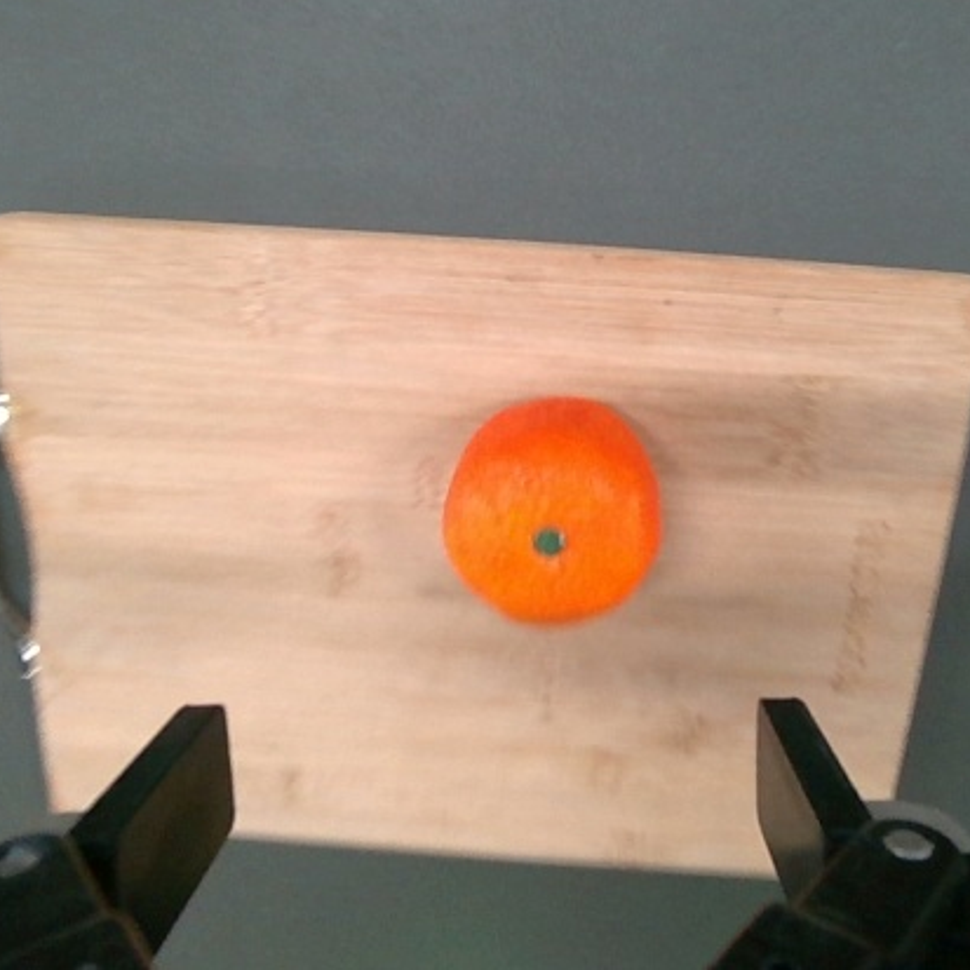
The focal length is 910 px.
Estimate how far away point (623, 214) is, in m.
0.300
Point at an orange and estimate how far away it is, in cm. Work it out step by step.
Pixel: (555, 501)
Edges: (445, 509), (658, 509)
Apparent size = 658 − 445 = 213 px
Actual size ≈ 6.2 cm
Depth = focal length × actual size ÷ apparent size = 910 × 6.2 ÷ 213 = 26.5 cm
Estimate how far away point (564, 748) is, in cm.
34.5
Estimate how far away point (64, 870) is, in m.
0.104
